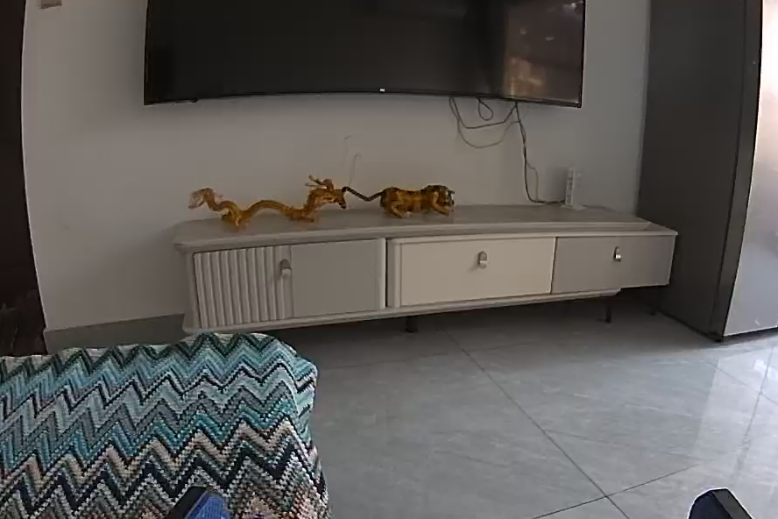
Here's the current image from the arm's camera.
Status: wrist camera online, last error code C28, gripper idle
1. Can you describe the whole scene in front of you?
I'm looking at a room with a pale, low cabinet against a white wall and a dark screen mounted above it. Two golden-brown animal figures, one like a dragon and one like a tiger, stand on the cabinet. A zigzag-patterned cover is in the near left, and the floor is shiny grey tile.
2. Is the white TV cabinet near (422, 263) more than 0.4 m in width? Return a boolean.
false
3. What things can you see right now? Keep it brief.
TV, low cabinet, two animal figures, cables, zigzag-patterned cover, tall grey appliance, tiled floor
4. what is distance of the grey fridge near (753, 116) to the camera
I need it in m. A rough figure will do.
1.6
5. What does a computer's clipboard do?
It temporarily holds text or files you copy or cut so you can paste them elsewhere.
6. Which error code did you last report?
The last error code was C28.
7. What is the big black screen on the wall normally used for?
It's normally used for watching shows, films and other video.
